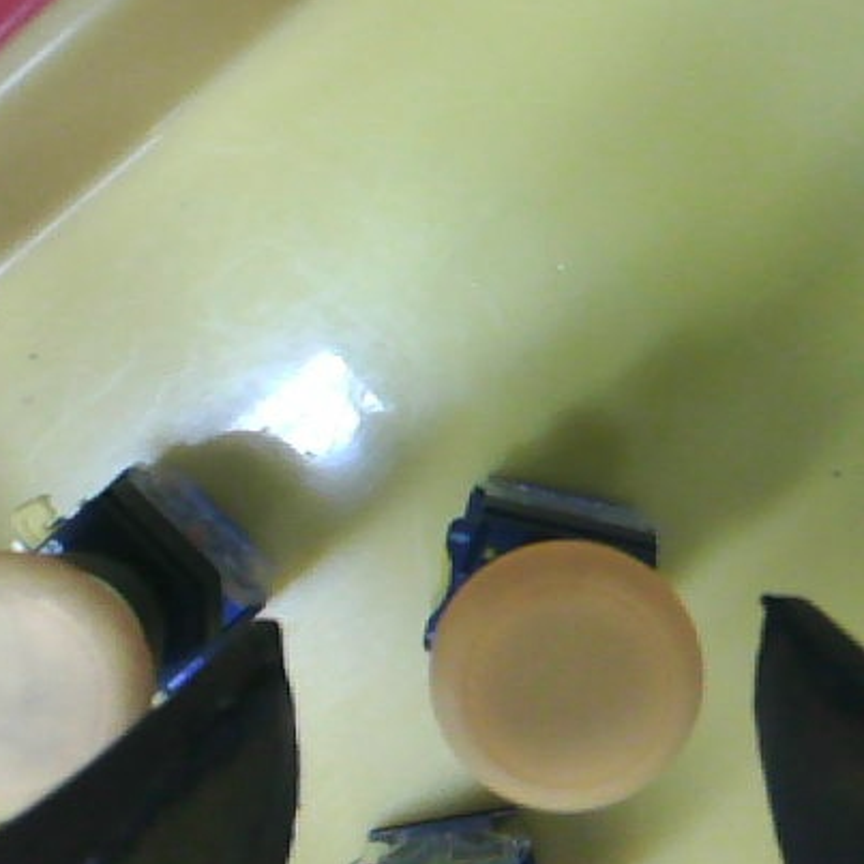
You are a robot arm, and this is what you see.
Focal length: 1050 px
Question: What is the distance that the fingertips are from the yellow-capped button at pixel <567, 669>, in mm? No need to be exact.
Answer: 32 millimeters

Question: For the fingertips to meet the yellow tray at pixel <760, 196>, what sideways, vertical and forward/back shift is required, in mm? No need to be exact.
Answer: right by 46 millimeters, up by 34 millimeters and forward by 122 millimeters

